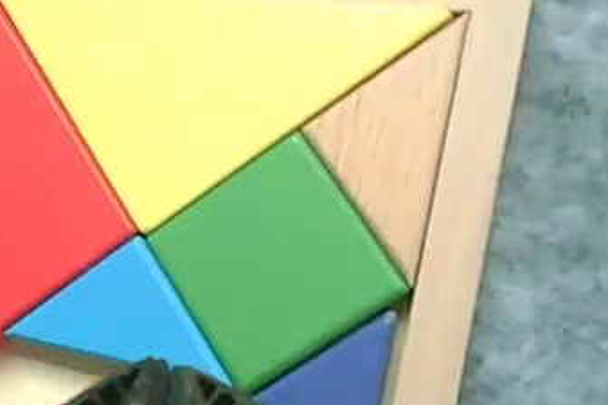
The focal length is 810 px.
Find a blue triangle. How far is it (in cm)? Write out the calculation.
Pixel: (121, 312)
Edges: (117, 358), (142, 240)
Size in pixels = sqrt((142 - 117)^2 + (358 - 240)^2) = 121 px
True size ≈ 2.3 cm
Depth = focal length * true size / size in pixels = 810 * 2.3 / 121 = 15.4 cm
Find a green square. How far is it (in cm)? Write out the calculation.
Pixel: (277, 267)
Edges: (193, 315), (355, 210)
Size in pixels = sqrt((355 - 193)^2 + (315 - 210)^2) = 193 px
True size ≈ 3.5 cm
Depth = focal length * true size / size in pixels = 810 * 3.5 / 193 = 14.7 cm
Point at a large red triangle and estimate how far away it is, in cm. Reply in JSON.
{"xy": [20, 211], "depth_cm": 16.2}
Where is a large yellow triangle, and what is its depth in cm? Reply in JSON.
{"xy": [177, 78], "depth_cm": 15.4}
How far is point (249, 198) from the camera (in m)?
0.147
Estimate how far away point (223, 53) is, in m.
0.152
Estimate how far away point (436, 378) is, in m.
0.136
